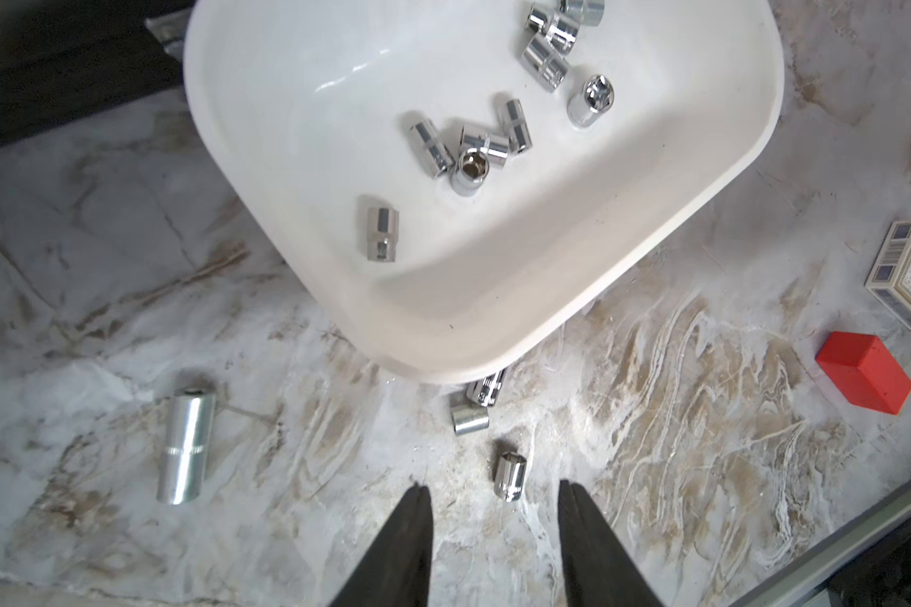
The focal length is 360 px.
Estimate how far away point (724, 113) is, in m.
0.203
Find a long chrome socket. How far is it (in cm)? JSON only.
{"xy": [544, 62], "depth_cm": 20.0}
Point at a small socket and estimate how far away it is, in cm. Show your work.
Position in the image: (383, 217)
Edges: (382, 261), (383, 207)
Size in the image = sqrt((383 - 382)^2 + (261 - 207)^2) = 54 px
Actual size: about 2.6 cm
Distance = focal length * actual size / size in the image = 360 * 2.6 / 54 = 17.3 cm
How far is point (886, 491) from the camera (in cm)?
31.3
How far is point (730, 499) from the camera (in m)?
0.268
